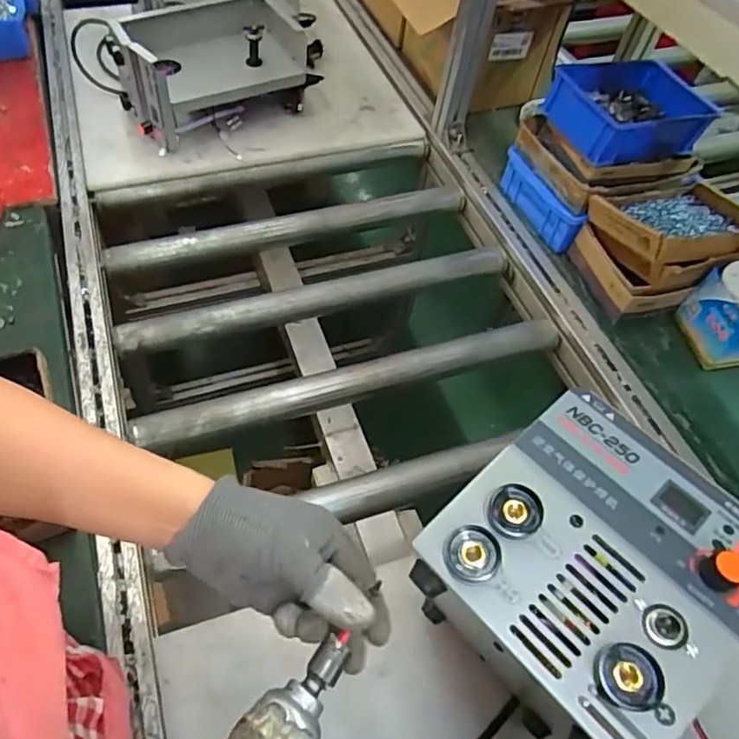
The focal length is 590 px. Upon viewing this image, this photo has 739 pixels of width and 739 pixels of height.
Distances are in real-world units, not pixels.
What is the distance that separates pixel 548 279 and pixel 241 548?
26.63 inches

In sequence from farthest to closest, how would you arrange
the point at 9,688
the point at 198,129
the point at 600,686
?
the point at 198,129
the point at 600,686
the point at 9,688

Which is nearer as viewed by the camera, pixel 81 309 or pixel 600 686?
pixel 600 686

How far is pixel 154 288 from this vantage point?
111.7cm

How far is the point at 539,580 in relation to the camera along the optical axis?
0.358 metres

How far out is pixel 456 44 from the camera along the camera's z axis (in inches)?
37.27

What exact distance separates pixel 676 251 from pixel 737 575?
517 mm

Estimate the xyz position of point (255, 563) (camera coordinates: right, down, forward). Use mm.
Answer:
(-70, 116, 355)

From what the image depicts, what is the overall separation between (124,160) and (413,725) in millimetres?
873

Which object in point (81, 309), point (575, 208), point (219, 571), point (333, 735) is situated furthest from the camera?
point (575, 208)

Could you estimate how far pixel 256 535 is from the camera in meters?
0.348

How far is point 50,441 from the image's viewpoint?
1.177 ft

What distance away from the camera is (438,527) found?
1.235 feet

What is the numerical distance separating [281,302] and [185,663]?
0.466 metres

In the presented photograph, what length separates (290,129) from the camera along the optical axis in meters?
1.030

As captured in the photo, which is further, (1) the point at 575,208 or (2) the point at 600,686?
(1) the point at 575,208

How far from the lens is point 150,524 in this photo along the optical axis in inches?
14.03

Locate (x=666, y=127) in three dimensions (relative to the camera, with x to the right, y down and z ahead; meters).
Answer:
(0.390, -0.323, 0.804)

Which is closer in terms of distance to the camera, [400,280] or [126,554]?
[126,554]

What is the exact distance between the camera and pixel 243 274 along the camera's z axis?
1.171m

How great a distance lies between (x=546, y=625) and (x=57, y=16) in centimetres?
140.5

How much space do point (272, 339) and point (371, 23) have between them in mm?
724

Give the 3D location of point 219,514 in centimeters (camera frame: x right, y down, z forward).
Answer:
(-9.1, 8.6, 35.1)
